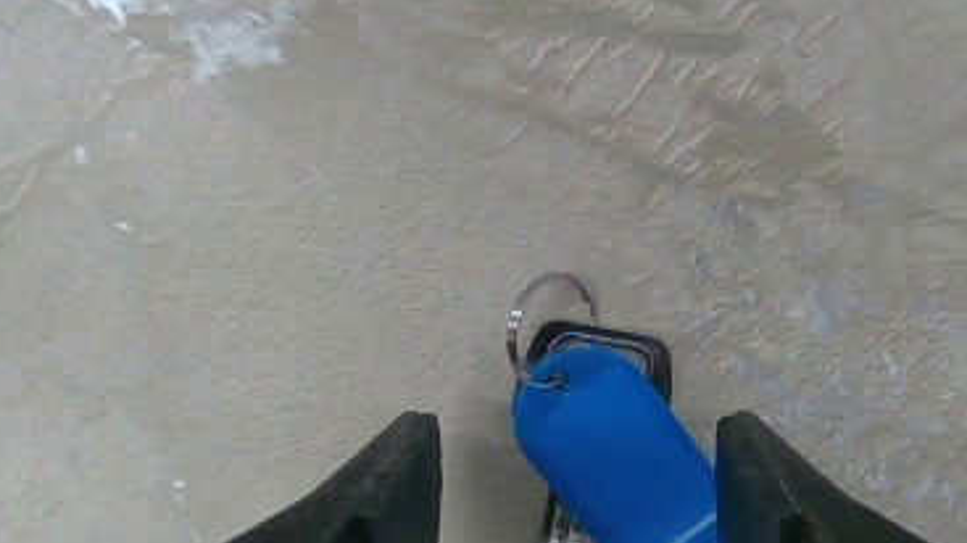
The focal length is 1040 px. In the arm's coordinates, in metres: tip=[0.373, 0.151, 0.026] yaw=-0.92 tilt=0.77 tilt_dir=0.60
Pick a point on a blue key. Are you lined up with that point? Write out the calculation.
Blue key: pixel (602, 436)
Where the gripper would land if it went straight down: (576, 423)
Gap right in the picture ≈ 0.004 m
Gap up in the picture ≈ -0.002 m
Picture right, in the arm's axes = (cos(yaw), sin(yaw)) = (cos(-0.92), sin(-0.92)) = (0.606, -0.796)
Picture up, in the arm's axes = (-sin(yaw), cos(yaw)) = (0.796, 0.606)
Move = gap right * picture right + gap up * picture up = 0.004 * (0.606, -0.796) + (-0.002) * (0.796, 0.606) = (0.001, -0.004) m
Goal = tip + move = (0.373, 0.151) + (0.001, -0.004) = (0.374, 0.147) m
Distance to move = sqrt(0.001^2 + (-0.004)^2) = 0.004 m
Lined up (within 0.02 m)? 0.004 < 0.02, so yes
